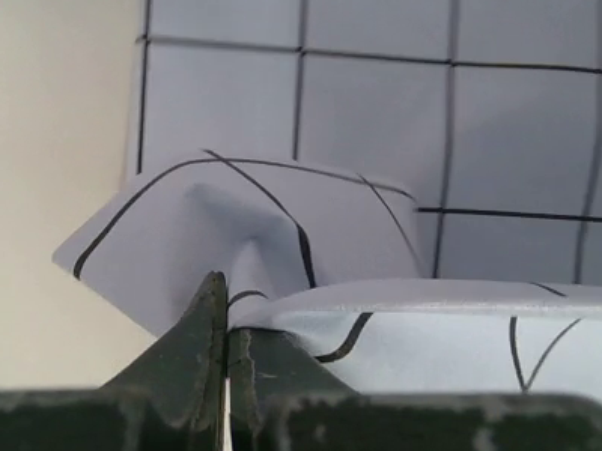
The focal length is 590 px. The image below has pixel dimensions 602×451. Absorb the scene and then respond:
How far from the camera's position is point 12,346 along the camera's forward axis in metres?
0.303

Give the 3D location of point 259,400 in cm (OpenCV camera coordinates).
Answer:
(-0.5, 2.2, 7.3)

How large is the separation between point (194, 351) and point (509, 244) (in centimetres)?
26.8

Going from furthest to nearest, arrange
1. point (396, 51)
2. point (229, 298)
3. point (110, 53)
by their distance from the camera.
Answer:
point (396, 51) > point (110, 53) > point (229, 298)

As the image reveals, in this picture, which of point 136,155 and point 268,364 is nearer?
point 268,364

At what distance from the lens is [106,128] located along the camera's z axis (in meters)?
0.303

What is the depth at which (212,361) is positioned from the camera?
9.0cm

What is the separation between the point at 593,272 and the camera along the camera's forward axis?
12.99 inches

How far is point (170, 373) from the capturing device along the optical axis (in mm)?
84

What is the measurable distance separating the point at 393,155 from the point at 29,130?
19.6 cm

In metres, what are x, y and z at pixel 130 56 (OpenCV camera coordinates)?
(-0.091, -0.090, 0.303)

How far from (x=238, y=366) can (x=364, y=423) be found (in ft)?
0.185

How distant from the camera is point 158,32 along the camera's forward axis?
304 mm

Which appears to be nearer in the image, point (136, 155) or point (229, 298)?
point (229, 298)

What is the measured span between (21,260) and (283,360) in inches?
10.10

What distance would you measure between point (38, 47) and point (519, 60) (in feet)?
0.848

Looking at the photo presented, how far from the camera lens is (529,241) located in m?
0.328

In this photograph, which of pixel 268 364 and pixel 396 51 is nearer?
pixel 268 364

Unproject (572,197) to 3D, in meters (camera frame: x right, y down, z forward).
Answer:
(0.142, -0.015, 0.325)

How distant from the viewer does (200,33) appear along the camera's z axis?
308mm

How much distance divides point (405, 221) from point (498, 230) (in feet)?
0.174

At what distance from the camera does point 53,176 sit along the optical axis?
0.301 meters

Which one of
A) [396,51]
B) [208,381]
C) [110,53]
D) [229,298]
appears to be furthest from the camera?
[396,51]
